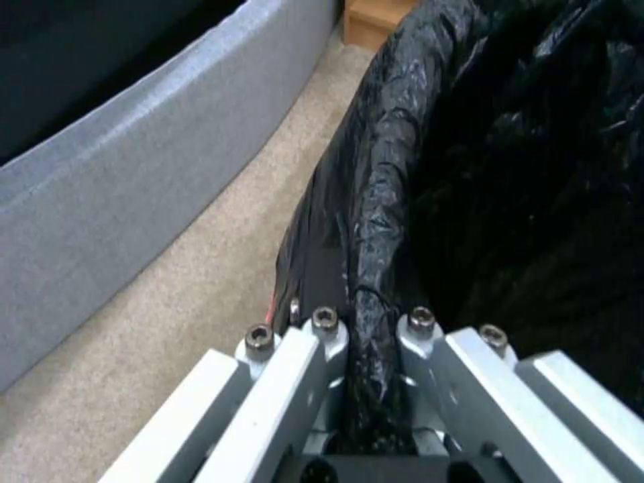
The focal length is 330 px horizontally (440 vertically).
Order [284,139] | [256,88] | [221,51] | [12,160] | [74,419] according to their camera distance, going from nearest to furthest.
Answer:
1. [12,160]
2. [74,419]
3. [221,51]
4. [256,88]
5. [284,139]

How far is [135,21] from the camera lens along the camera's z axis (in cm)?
40.3

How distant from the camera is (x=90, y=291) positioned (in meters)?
0.45

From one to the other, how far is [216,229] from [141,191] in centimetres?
12.8

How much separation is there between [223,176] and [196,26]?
0.18 metres

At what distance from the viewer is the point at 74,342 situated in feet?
1.47

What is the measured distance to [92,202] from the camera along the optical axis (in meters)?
0.40

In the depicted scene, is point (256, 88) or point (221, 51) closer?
point (221, 51)

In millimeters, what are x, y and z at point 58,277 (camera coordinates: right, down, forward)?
(-330, 36, 403)

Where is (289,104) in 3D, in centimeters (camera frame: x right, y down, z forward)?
(-6.7, -21.1, 68.2)

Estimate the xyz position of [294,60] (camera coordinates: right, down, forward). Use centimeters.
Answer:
(-5.4, -27.0, 65.7)

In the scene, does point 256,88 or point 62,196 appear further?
point 256,88

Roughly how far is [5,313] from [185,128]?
26.8 centimetres

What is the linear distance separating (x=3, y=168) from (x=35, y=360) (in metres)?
0.20

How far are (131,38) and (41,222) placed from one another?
0.645 feet

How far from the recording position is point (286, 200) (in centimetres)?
58.2

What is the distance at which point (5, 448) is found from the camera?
38.5 centimetres

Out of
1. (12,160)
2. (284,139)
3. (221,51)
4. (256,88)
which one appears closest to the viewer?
(12,160)

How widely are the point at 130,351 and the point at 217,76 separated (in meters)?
0.32

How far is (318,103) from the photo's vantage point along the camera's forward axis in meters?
0.72

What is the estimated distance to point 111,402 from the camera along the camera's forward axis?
412 mm

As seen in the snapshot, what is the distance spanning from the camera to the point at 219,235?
1.776 ft
